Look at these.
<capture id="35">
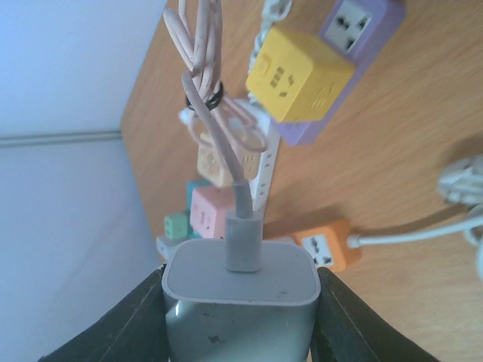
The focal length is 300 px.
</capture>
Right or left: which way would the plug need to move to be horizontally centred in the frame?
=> left
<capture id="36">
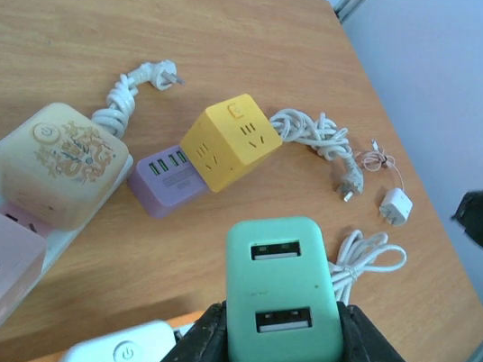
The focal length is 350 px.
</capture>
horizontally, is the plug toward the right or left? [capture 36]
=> right
